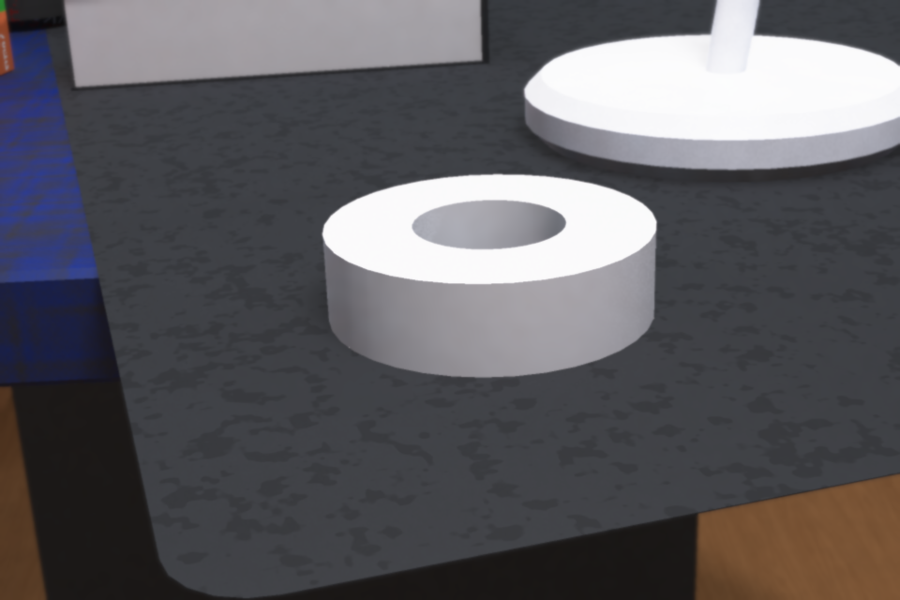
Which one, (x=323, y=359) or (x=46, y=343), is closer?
(x=323, y=359)

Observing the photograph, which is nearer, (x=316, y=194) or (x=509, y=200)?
(x=509, y=200)

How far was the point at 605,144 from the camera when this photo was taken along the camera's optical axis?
38.0 cm

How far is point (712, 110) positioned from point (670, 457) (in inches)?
6.40

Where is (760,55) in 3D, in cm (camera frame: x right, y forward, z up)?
(9.5, 43.3, 7.5)

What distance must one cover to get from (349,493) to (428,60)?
31.3 centimetres

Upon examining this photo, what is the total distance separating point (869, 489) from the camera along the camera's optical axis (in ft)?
6.09

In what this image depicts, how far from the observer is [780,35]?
0.55 meters

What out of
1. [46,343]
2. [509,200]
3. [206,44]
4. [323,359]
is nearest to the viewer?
[323,359]

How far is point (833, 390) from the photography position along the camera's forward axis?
0.841ft

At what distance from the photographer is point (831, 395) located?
0.25 meters

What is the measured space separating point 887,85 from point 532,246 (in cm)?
16.4

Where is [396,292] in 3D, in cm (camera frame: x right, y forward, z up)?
(-1.0, 26.6, 0.1)

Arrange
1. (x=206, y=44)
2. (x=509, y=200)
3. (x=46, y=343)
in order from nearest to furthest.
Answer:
(x=509, y=200), (x=46, y=343), (x=206, y=44)

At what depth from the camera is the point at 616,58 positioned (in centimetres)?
43.6

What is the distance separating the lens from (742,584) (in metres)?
1.66

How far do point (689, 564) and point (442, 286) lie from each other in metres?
1.12

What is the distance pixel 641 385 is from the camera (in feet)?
0.86

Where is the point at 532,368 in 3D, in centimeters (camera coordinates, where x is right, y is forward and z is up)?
(1.6, 26.7, -1.3)

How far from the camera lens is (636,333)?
0.916ft

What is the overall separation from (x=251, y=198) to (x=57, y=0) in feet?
0.91

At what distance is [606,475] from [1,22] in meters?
0.38
